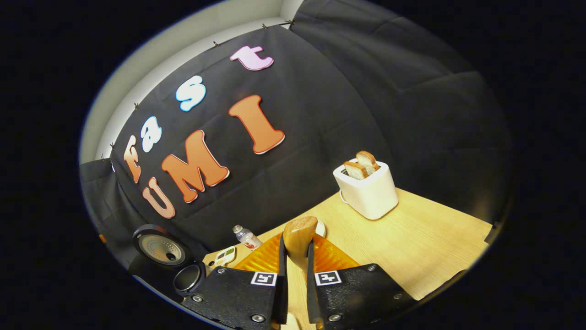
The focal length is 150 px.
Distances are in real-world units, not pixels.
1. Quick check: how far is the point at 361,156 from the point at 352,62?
59.7 cm.
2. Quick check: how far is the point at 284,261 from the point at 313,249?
2.9 cm.
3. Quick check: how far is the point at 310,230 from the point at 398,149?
78.3 cm.
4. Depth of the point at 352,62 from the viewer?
52.1 cm.
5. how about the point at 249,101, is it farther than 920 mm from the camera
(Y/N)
N.
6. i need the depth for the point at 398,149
64.3 cm.
